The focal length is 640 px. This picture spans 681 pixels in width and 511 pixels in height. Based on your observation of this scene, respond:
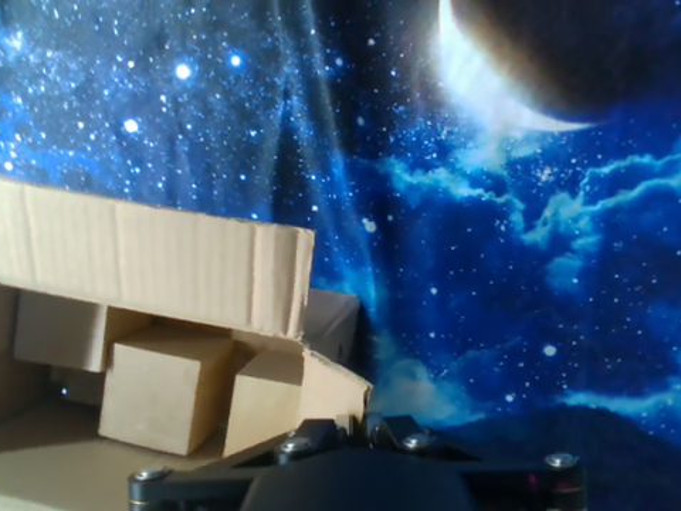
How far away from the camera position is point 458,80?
406 mm

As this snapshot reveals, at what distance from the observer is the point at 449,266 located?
1.369ft

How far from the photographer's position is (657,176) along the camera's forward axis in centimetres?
38.9

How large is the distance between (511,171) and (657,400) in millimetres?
172

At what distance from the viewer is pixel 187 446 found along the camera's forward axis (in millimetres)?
394

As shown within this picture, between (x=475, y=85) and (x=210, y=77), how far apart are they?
0.177m

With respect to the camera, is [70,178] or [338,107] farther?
[70,178]

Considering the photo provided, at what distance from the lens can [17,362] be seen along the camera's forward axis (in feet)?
1.350

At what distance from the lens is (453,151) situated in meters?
0.410

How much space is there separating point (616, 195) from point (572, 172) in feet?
0.099

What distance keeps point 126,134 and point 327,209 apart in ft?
0.494

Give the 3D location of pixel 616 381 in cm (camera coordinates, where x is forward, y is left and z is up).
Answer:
(40.3, -17.6, -8.0)

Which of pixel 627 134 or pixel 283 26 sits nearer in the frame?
pixel 627 134

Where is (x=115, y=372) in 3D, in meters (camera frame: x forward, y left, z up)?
(0.397, 0.136, -0.071)

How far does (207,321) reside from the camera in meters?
0.298

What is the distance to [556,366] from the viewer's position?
16.13 inches

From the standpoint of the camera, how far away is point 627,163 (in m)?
0.391

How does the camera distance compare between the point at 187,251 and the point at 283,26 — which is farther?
the point at 283,26

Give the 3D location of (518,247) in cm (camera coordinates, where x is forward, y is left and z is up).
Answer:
(40.8, -11.5, 0.5)

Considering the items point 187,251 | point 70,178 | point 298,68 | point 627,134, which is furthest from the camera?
point 70,178

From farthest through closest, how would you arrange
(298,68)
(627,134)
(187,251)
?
1. (298,68)
2. (627,134)
3. (187,251)

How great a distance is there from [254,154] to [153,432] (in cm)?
18.8

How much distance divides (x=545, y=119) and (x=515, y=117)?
0.061 ft
